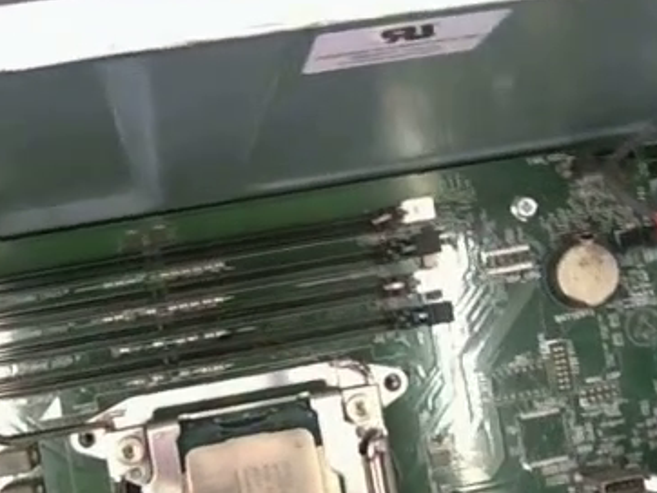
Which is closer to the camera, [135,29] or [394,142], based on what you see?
[135,29]

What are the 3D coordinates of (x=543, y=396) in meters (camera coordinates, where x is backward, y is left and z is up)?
(-0.234, -0.067, -0.047)

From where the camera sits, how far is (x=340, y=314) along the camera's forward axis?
22.1 cm

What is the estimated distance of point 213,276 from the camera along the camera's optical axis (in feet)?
0.705

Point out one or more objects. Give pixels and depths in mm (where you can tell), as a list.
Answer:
- case wall (196, 60)
- green motherboard (558, 405): 235 mm
- cpu cover (144, 466): 202 mm

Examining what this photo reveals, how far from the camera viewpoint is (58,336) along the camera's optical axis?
20.3 cm

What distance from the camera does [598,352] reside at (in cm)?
23.9

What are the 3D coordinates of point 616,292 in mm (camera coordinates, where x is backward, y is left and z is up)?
(-242, -90, -15)

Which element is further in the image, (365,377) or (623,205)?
(623,205)

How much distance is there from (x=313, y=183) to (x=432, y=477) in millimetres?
97

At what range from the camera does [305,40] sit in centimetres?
10.9

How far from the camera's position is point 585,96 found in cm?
18.2

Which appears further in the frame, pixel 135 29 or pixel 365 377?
pixel 365 377

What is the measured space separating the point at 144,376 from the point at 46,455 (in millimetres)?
37

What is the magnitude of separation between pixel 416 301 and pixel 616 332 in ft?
0.224

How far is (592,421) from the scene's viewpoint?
0.237 meters

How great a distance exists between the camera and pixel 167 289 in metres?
0.212

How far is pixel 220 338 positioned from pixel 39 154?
0.292 ft
